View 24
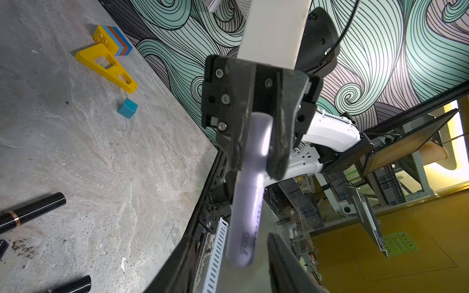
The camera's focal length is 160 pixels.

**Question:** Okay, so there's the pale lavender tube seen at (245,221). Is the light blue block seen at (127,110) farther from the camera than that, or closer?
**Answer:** farther

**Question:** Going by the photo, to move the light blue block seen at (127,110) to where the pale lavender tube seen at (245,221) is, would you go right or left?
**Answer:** right

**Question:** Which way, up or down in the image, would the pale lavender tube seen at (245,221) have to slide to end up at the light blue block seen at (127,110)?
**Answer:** up

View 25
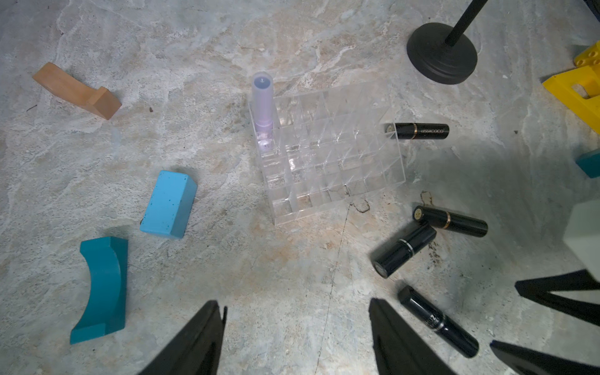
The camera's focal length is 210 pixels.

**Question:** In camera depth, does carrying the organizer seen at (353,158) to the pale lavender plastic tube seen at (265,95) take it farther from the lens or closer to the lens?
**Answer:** closer

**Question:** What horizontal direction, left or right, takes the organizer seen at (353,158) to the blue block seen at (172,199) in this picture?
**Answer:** left

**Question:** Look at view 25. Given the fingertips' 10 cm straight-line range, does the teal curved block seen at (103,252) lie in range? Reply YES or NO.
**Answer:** NO

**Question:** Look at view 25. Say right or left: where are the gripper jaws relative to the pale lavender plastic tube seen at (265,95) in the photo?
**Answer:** right

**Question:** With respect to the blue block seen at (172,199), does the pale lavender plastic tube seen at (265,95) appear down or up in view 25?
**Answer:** up

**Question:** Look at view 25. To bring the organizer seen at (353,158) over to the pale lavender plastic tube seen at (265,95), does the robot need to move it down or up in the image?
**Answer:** up

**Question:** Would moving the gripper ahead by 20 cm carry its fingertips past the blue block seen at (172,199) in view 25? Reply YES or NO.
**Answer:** YES

